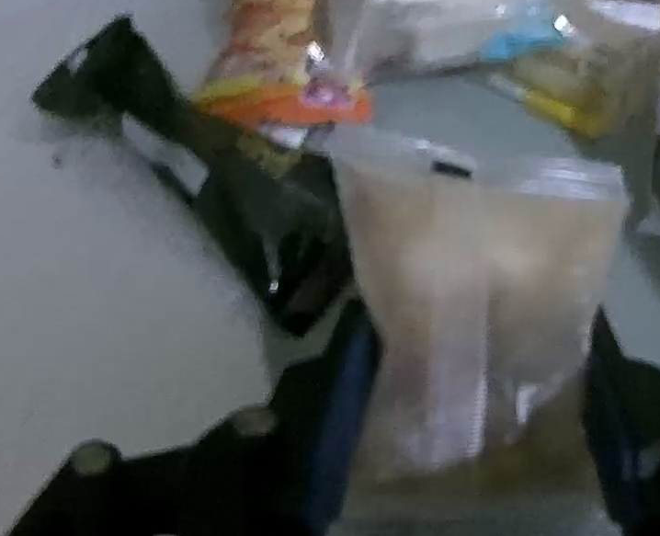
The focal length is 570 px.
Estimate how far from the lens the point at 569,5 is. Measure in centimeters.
Approximately 19.0 cm

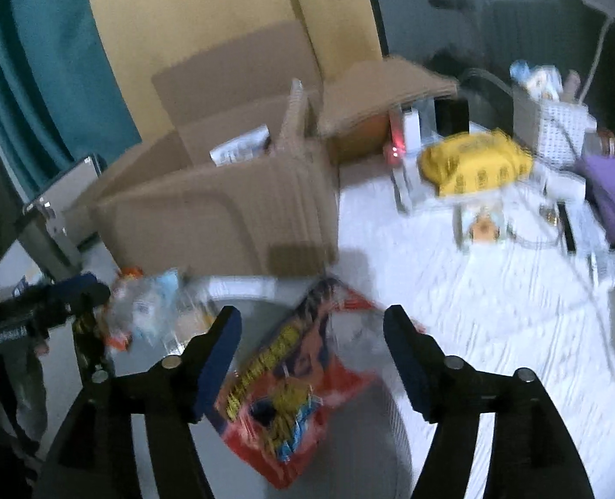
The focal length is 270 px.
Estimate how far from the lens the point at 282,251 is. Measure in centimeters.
Approximately 22.3 cm

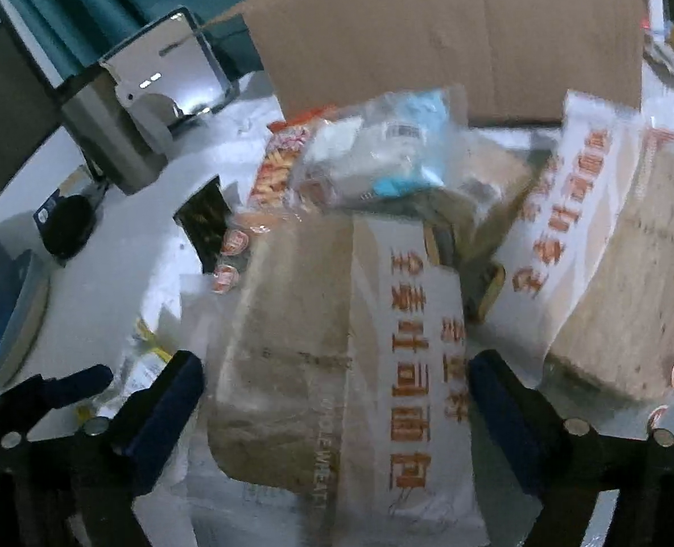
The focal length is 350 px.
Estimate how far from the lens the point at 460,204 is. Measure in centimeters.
Approximately 15.0 cm

